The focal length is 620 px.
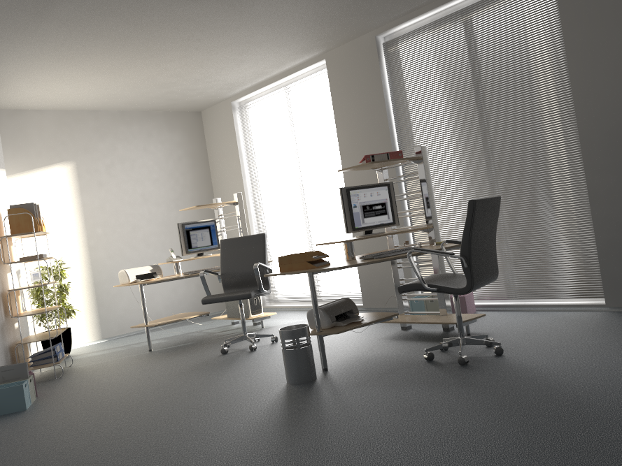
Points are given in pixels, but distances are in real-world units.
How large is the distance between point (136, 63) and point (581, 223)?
4.61 metres

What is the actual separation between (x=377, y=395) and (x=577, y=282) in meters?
2.50

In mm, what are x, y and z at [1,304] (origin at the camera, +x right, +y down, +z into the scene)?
(-2835, 653, 5790)

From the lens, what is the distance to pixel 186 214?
8.92 meters

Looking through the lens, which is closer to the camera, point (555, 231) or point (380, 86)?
point (555, 231)

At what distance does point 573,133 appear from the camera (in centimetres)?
507

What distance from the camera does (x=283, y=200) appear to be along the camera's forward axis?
829cm

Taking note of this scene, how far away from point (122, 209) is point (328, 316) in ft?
15.6

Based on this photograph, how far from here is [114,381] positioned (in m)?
5.29

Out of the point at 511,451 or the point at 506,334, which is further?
the point at 506,334

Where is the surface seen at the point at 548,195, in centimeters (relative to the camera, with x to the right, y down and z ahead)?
(205, -32, 531)

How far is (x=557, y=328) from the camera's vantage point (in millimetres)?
4628

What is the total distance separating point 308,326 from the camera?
4.24 m

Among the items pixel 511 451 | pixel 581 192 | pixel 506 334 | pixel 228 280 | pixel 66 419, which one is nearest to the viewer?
pixel 511 451

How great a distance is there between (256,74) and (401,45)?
2043 mm

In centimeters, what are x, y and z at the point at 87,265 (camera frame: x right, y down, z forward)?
(-284, 41, 796)

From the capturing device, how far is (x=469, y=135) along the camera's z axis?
5.83 metres

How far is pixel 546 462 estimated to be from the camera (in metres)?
2.36

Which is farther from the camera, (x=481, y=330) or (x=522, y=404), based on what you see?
(x=481, y=330)

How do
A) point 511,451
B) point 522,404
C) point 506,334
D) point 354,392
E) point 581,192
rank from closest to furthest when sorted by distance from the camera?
1. point 511,451
2. point 522,404
3. point 354,392
4. point 506,334
5. point 581,192

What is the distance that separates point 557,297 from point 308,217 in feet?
10.9

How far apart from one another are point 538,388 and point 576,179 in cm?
245

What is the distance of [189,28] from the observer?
222 inches
